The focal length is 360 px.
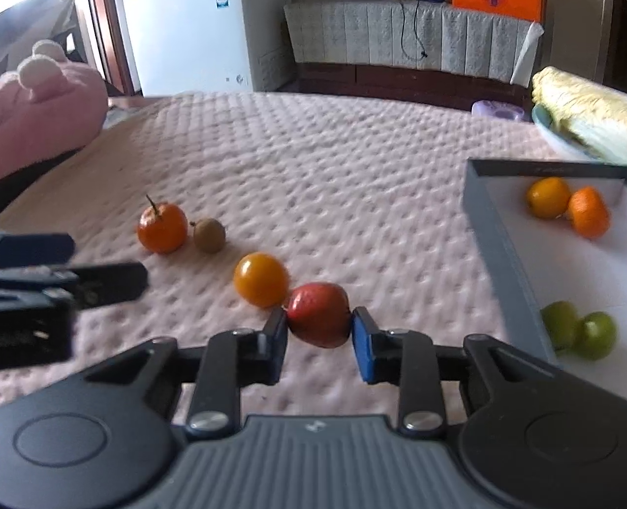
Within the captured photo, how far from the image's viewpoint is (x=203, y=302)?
22.4 cm

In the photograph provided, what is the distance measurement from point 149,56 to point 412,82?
144.9 cm

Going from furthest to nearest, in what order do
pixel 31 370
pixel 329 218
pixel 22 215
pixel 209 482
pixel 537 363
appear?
pixel 22 215, pixel 329 218, pixel 31 370, pixel 537 363, pixel 209 482

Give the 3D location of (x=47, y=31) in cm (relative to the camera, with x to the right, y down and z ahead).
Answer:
(-89.0, -71.2, 79.3)

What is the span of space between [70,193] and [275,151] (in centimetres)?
24.1

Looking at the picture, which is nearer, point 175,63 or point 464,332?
point 464,332

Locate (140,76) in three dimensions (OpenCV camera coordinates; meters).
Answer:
(-1.049, -1.046, 1.819)

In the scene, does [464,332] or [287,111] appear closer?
[464,332]

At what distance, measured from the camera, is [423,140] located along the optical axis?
1.193 feet

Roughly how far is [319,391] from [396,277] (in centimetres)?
9.1

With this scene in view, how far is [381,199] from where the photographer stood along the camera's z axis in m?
0.291

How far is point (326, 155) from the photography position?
354 mm

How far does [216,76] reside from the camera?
1.675 metres

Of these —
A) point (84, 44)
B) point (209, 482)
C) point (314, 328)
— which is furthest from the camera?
point (84, 44)

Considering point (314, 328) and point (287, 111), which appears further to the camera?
point (287, 111)

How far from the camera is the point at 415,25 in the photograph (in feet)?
4.362

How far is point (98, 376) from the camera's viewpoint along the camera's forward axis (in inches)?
2.69

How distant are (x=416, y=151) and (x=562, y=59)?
72.70 inches

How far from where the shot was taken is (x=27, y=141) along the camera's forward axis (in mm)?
332

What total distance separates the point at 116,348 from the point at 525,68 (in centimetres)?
170.6

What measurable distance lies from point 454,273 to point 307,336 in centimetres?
13.2

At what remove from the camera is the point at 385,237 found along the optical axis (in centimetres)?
25.7

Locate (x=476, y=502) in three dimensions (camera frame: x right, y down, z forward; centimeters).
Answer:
(2.2, 3.5, 3.8)
